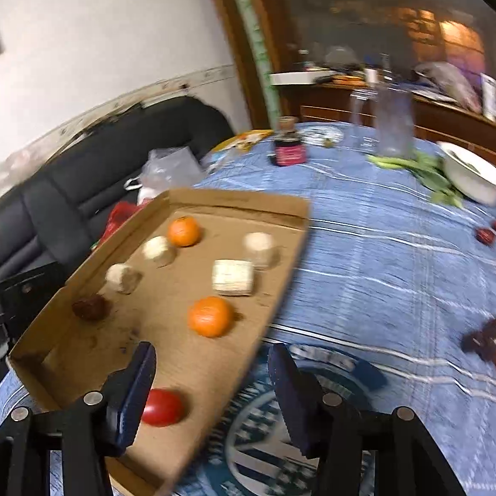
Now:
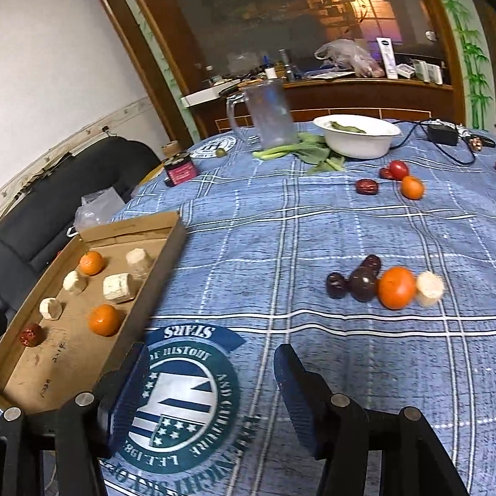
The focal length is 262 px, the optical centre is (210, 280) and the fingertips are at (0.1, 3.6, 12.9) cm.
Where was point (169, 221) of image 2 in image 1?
[292, 208]
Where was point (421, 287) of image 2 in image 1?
out of view
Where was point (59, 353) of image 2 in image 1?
[131, 342]
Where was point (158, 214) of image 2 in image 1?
[278, 195]
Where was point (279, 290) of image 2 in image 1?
[421, 331]
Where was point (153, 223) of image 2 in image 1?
[272, 204]
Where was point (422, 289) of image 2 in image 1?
out of view
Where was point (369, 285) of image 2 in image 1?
out of view
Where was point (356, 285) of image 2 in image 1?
[489, 346]
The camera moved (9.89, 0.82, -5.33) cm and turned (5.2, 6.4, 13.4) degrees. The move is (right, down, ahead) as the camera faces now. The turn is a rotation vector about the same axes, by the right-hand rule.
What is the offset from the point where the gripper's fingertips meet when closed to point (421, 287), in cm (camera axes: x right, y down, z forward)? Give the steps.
Same point in image 1: out of view, so can't triangulate
Depth ≈ 15.6 cm
Right of the camera ≈ 16.6 cm
Down from the camera ≈ 0.5 cm
Offset = (right, down, depth) - fingertips = (16.6, 0.5, 15.6) - (0.1, 3.6, 12.9) = (16.5, -3.1, 2.7) cm
Would the fingertips close on that exact spot? no
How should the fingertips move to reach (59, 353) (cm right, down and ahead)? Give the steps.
Same point in image 1: (131, 342)
Lens distortion: too large to triangulate
Depth ≈ 26.5 cm
Right of the camera ≈ -17.8 cm
Down from the camera ≈ 8.7 cm
Offset = (right, down, depth) - fingertips = (-17.8, 8.7, 26.5) - (0.1, 3.6, 12.9) = (-17.9, 5.1, 13.6) cm
Would the fingertips close on that exact spot? no
